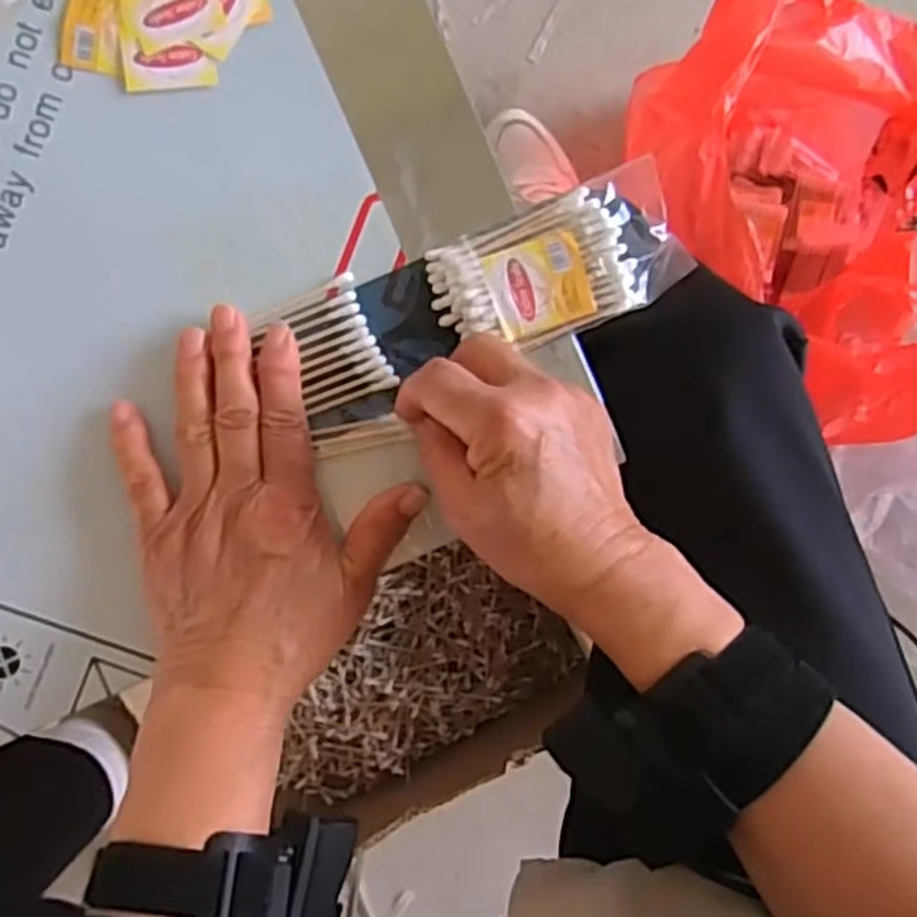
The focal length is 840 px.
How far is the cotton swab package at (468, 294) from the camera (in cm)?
38.3
